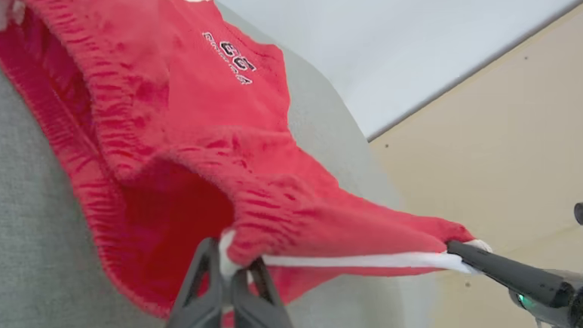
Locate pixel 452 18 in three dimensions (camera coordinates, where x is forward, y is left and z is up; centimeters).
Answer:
(110.7, -41.3, 37.4)

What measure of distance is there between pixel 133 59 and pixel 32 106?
5.5 cm

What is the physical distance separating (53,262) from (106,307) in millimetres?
31

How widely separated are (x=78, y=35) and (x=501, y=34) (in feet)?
4.548

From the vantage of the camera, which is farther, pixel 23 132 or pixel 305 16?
pixel 305 16

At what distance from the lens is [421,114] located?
1440 mm

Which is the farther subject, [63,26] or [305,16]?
[305,16]

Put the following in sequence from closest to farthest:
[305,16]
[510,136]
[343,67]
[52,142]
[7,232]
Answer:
[7,232]
[52,142]
[305,16]
[343,67]
[510,136]

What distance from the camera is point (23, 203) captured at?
13.7 cm

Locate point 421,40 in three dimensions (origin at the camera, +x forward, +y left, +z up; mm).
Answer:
(1118, -341, 325)

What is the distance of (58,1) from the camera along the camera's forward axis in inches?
6.89

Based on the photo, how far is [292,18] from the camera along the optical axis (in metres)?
0.821

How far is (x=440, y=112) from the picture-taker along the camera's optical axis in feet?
4.615

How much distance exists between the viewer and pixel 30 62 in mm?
175

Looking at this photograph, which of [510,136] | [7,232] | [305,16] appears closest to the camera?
[7,232]

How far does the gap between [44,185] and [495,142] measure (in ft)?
4.543

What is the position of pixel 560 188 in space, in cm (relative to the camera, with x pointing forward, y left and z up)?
(120.7, -77.5, -7.7)

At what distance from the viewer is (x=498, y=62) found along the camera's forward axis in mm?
1343

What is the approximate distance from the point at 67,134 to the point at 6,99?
0.102 feet

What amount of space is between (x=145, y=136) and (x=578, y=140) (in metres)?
1.360

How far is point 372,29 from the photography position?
38.72 inches

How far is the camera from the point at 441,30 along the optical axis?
3.692 feet

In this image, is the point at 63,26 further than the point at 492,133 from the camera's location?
No
